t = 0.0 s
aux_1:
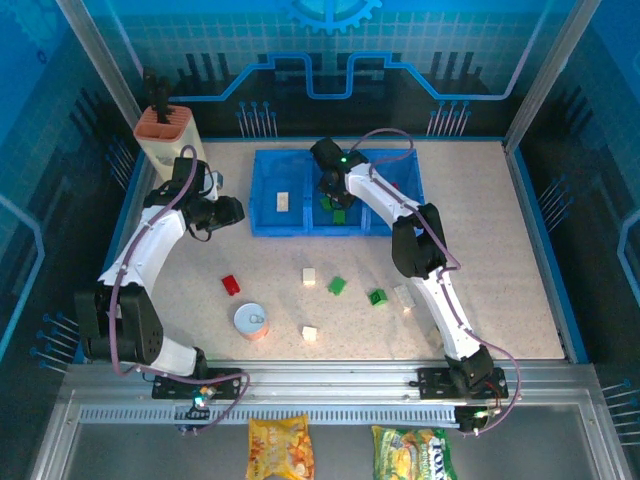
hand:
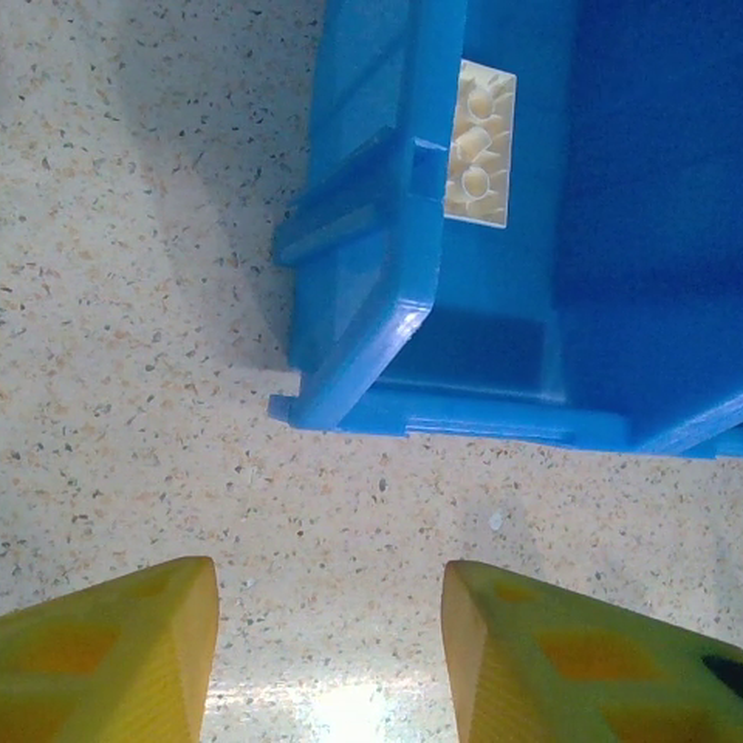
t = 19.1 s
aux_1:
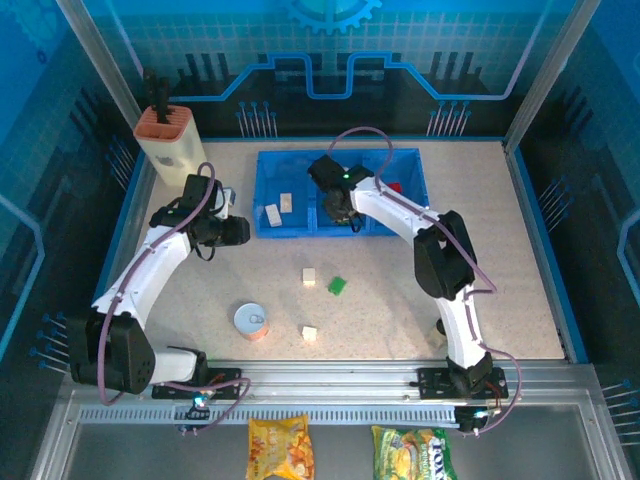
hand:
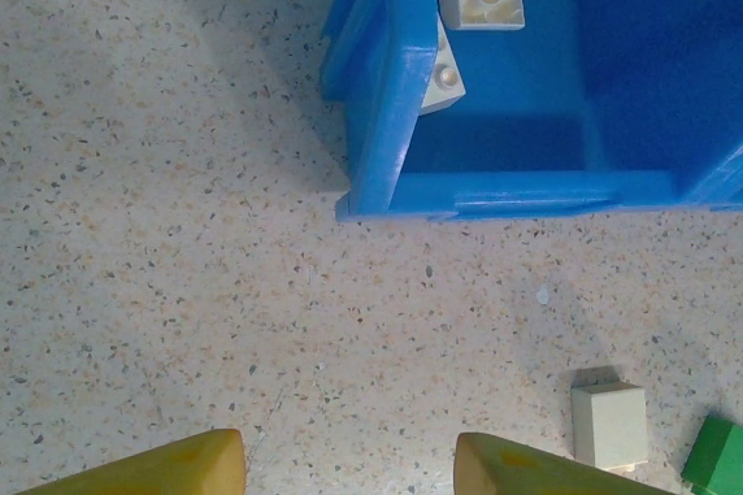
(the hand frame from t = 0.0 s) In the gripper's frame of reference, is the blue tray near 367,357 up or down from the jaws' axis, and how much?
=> up by 0.2 inches
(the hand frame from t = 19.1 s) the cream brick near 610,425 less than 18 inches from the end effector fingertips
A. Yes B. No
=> A
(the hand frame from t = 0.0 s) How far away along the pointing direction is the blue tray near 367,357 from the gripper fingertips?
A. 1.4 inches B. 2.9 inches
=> B
